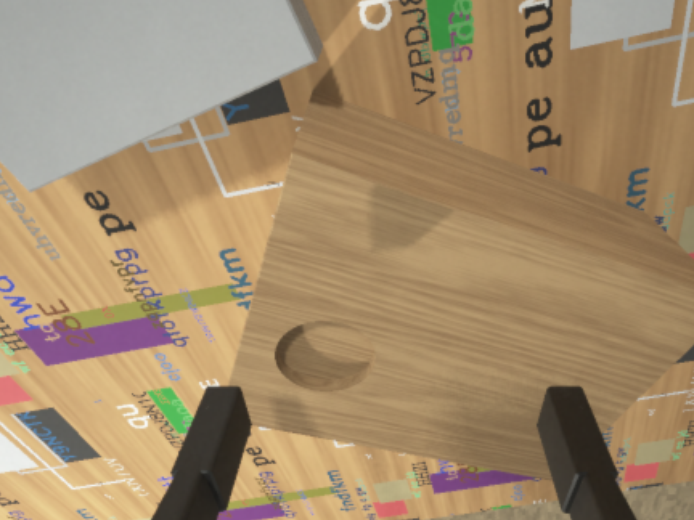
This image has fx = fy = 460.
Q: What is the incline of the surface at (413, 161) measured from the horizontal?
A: about 90°
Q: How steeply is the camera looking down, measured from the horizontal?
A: about 56°
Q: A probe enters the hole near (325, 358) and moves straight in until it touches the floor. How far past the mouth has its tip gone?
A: about 0.5 centimeters
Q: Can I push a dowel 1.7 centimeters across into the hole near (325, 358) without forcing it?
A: yes
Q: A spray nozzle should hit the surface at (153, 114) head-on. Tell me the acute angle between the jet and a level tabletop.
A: about 90°
